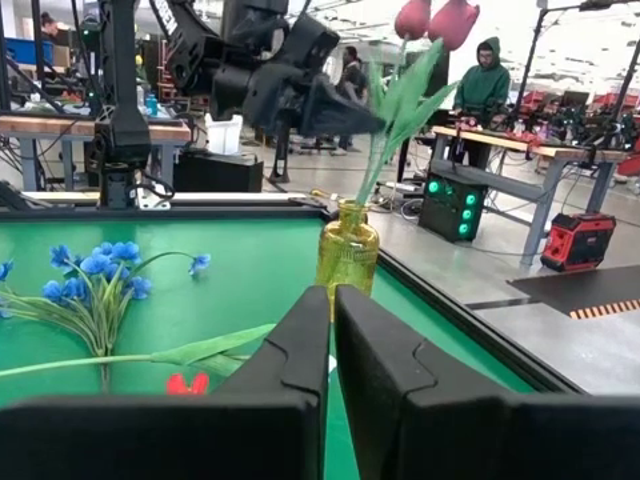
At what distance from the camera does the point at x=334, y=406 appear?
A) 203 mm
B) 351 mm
B
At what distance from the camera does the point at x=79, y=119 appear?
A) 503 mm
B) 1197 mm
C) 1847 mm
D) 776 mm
C
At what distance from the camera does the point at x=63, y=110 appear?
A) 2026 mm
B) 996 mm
A
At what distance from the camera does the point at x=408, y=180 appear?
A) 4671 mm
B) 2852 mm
A
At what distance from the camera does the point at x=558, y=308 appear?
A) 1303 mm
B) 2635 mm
B
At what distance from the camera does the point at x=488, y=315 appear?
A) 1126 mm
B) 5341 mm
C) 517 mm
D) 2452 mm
D
